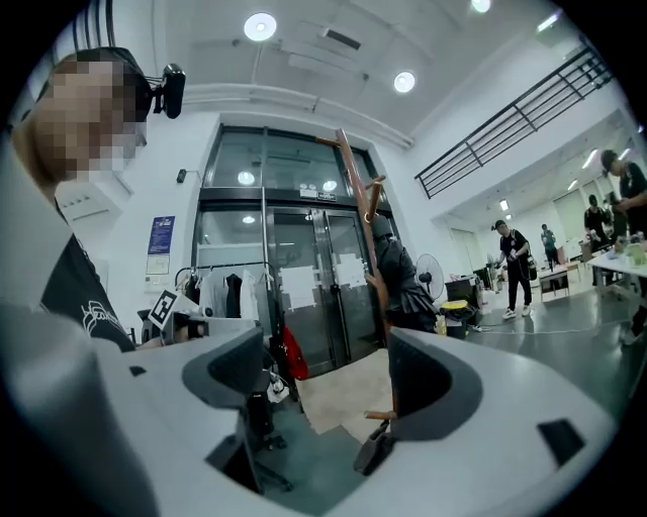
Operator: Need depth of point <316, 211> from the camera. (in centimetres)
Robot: around 237.3 cm
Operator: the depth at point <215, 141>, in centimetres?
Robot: around 197.7 cm
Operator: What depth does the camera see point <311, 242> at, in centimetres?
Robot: around 221.0 cm
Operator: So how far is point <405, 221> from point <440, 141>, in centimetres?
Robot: around 252.7 cm
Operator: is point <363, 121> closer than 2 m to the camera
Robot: no
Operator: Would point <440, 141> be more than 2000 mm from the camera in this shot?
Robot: yes
